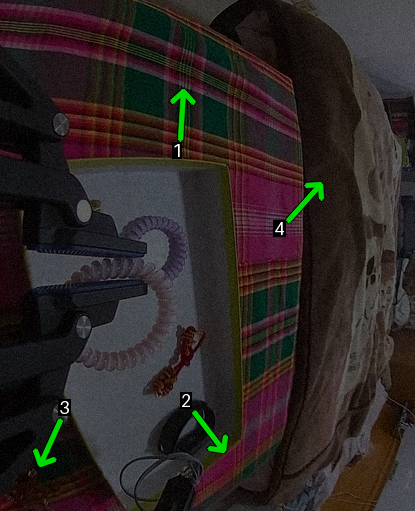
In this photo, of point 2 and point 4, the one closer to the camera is point 2.
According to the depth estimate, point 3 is 137 millimeters from the camera.
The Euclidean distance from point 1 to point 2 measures 351 millimeters.
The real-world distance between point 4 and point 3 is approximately 690 millimeters.
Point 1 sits 212 millimeters from the camera.
